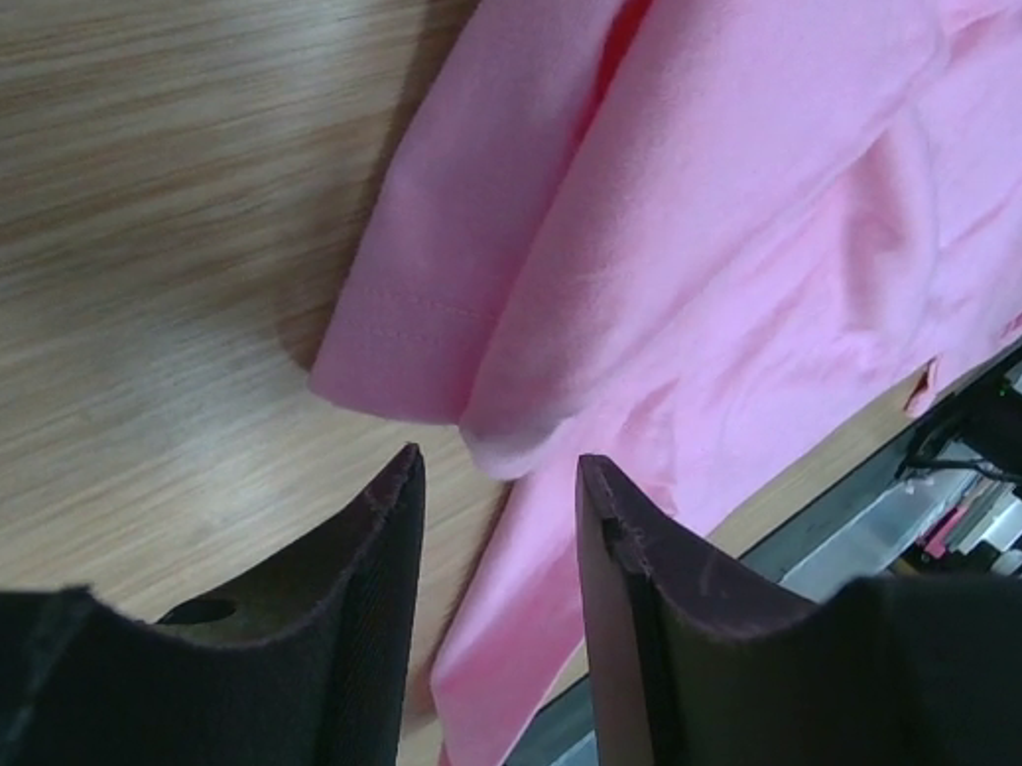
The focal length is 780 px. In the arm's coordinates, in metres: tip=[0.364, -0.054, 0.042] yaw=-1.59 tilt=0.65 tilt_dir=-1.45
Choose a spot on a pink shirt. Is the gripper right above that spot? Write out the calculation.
Pink shirt: at (753, 154)
Going straight down, the gripper lands at: (504, 461)
Gap right in the picture: about 0.051 m
Gap up in the picture: about 0.050 m
Picture right, in the arm's axes = (cos(yaw), sin(yaw)) = (cos(-1.59), sin(-1.59)) = (-0.019, -1.000)
Picture up, in the arm's axes = (-sin(yaw), cos(yaw)) = (1.000, -0.019)
Move = gap right * picture right + gap up * picture up = 0.051 * (-0.019, -1.000) + 0.050 * (1.000, -0.019) = (0.049, -0.052) m
Target = tip + move = (0.364, -0.054) + (0.049, -0.052) = (0.413, -0.106) m
Length of the move = sqrt(0.049^2 + (-0.052)^2) = 0.071 m
Lined up (within 0.02 m)? 0.071 >= 0.02, so no
